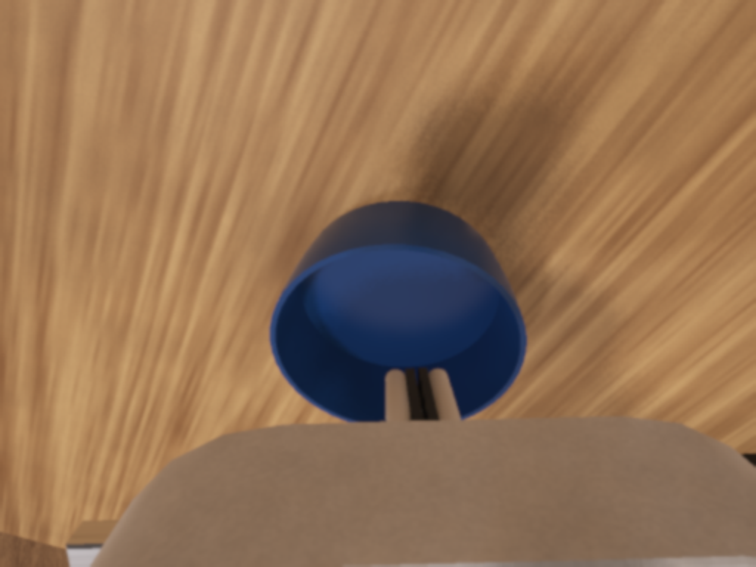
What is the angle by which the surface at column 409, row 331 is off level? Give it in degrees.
0 deg
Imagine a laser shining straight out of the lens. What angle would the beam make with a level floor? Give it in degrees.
52 deg
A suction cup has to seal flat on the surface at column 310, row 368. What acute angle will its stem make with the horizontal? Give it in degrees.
7 deg
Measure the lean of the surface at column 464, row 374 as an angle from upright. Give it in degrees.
9 deg
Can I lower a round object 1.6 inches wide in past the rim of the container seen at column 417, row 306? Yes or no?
yes
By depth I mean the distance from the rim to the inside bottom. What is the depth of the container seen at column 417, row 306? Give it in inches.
1.1 inches
